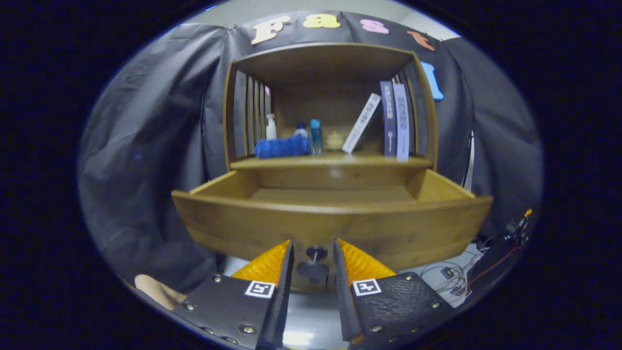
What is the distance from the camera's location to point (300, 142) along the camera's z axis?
46.4 cm

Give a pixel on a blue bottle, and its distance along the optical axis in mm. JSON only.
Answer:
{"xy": [316, 137], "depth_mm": 587}

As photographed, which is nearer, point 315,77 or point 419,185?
point 419,185

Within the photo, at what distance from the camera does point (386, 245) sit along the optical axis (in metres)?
0.154

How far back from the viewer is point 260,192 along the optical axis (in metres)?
0.478

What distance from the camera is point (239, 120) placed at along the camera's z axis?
67.6 centimetres

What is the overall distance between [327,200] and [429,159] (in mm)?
302

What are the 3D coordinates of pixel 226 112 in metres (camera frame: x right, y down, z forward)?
(-0.234, -0.212, 0.338)

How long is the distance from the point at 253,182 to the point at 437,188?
1.610ft

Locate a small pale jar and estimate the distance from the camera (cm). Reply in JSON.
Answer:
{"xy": [335, 141], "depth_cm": 56.1}

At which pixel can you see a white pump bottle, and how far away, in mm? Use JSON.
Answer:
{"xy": [270, 127], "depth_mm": 583}

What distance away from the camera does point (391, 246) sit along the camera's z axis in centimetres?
15.4

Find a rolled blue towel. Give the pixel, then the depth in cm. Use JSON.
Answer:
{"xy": [282, 147], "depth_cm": 44.3}

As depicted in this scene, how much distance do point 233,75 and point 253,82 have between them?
0.146 m

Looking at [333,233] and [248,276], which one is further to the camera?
[333,233]

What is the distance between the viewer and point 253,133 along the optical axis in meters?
0.501

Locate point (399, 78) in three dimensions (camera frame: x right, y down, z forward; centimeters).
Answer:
(30.1, -41.9, 38.4)

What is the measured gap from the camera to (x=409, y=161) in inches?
13.78

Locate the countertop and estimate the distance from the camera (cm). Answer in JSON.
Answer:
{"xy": [335, 161], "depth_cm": 36.2}

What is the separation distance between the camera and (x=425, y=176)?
1.058 feet

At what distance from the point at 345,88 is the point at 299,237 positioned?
70.5 cm

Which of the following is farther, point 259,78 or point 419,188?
point 259,78
